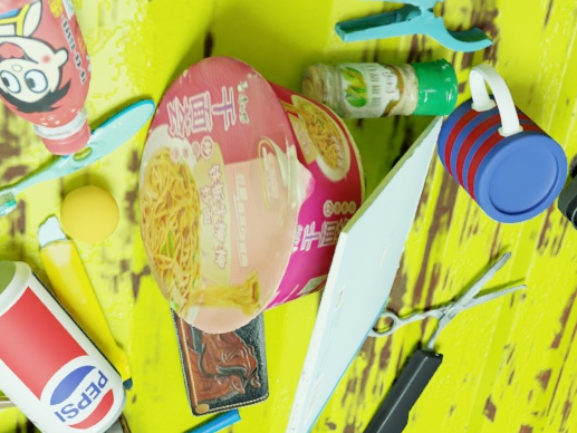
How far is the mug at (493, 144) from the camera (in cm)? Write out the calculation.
Opposite edges: (457, 106), (546, 209)
Real size parallel to the image plane ≈ 10.4 cm
Apparent size = √((546 - 457)² + (209 - 106)²) = 136 px
Focal length ≈ 1020 px
Depth = focal length · real size / apparent size = 1020 · 10.4 / 136 = 78.0 cm
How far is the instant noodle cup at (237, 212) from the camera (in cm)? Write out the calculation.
Opposite edges: (225, 57), (225, 333)
Real size parallel to the image plane ≈ 18.5 cm
Apparent size = 333 - 57 = 276 px
Depth = focal length · real size / apparent size = 1020 · 18.5 / 276 = 68.4 cm
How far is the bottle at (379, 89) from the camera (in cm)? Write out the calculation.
Opposite edges: (302, 92), (458, 86)
Real size parallel to the image plane ≈ 11.3 cm
Apparent size = √((458 - 302)² + (92 - 86)²) = 156 px
Depth = focal length · real size / apparent size = 1020 · 11.3 / 156 = 73.9 cm
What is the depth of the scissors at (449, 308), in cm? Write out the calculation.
Opposite edges: (369, 331), (503, 266)
Real size parallel to the image plane ≈ 13.0 cm
Apparent size = √((503 - 369)² + (331 - 266)²) = 149 px
Depth = focal length · real size / apparent size = 1020 · 13.0 / 149 = 89.0 cm
